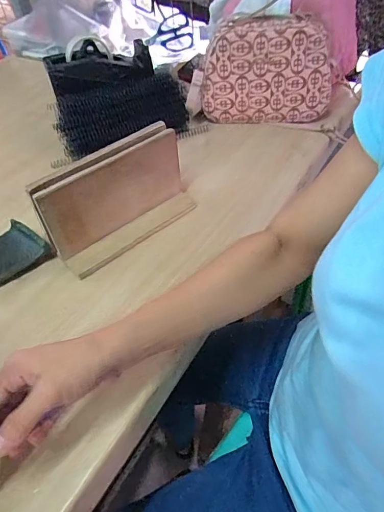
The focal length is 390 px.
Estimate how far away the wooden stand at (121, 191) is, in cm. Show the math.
Endpoints: (37, 217), (178, 146)
True size ≈ 20.1 cm
Size in the image = sqrt((178 - 37)^2 + (217 - 146)^2) = 158 px
Depth = focal length * true size / size in the image = 390 * 20.1 / 158 = 49.6 cm
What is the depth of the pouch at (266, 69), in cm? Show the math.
Endpoints: (203, 68), (331, 68)
True size ≈ 21.9 cm
Size in the image = 331 - 203 = 128 px
Depth = focal length * true size / size in the image = 390 * 21.9 / 128 = 66.7 cm
